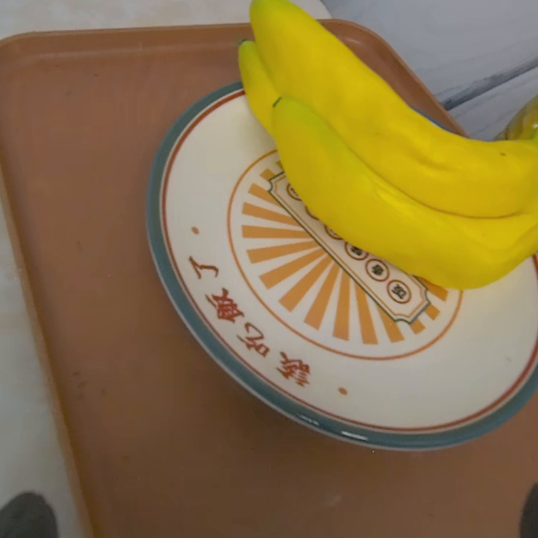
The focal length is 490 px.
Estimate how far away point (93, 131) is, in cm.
24.8
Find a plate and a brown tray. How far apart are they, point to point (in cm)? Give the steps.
Plate: at (359, 381), depth ≈ 19.3 cm
Brown tray: at (92, 207), depth ≈ 22.2 cm
Gap across the image ≈ 13.3 cm
Depth gap = 22.2 - 19.3 = 2.9 cm
Straight-line distance = √(gap across the image² + depth gap²) = √(13.3² + 2.9²) = 13.6 cm
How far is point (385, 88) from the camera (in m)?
0.205
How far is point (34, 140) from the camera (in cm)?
23.4
